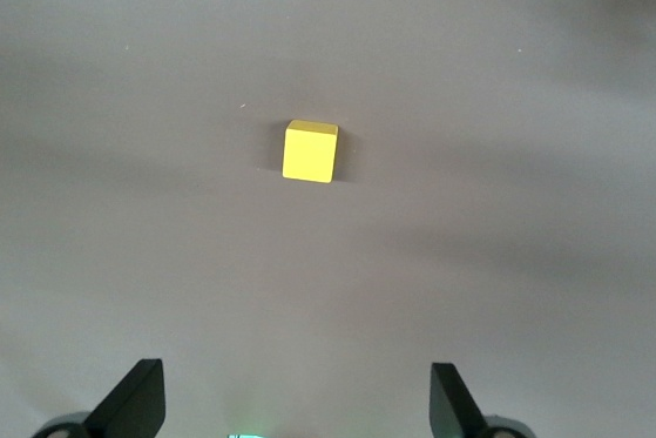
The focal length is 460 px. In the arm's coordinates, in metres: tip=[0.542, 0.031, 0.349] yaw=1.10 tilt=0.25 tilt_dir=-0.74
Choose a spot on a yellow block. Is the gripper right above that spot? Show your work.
Yellow block: pixel (309, 141)
Where the gripper would land: (339, 151)
Error right in the image: about -0.028 m
Error up in the image: about 0.020 m
Image right, in the arm's axes = (cos(yaw), sin(yaw)) = (cos(1.10), sin(1.10)) = (0.454, 0.891)
Image up, in the arm's axes = (-sin(yaw), cos(yaw)) = (-0.891, 0.454)
Move = error right * image right + error up * image up = -0.028 * (0.454, 0.891) + 0.020 * (-0.891, 0.454) = (-0.031, -0.016) m
Goal = tip + move = (0.542, 0.031) + (-0.031, -0.016) = (0.511, 0.015) m
Length of the move = sqrt((-0.031)^2 + (-0.016)^2) = 0.035 m
Lined up (within 0.02 m)? 0.035 >= 0.02, so no
